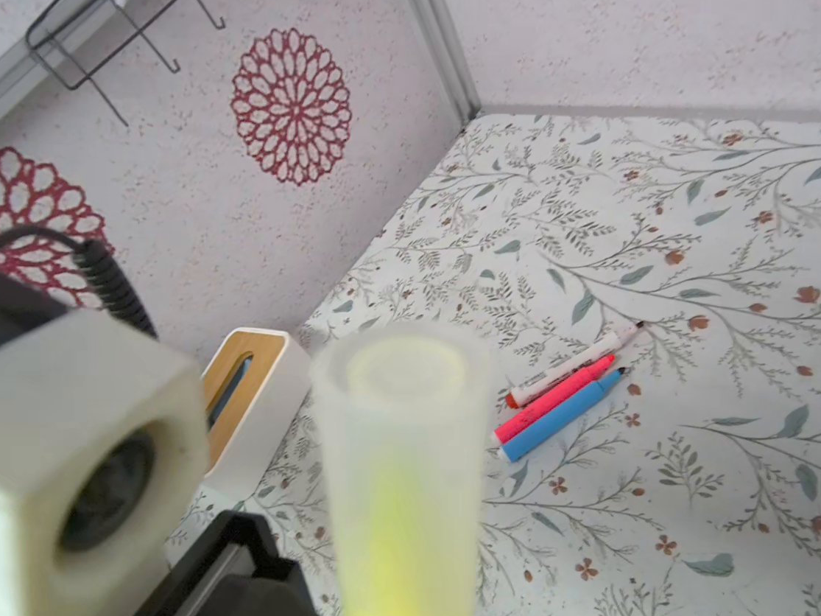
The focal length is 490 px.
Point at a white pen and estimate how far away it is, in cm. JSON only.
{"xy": [615, 339], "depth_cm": 41.7}
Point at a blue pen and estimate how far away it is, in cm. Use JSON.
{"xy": [596, 390], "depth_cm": 40.4}
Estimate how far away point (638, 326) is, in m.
0.420
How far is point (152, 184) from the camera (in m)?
0.575
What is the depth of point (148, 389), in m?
0.065
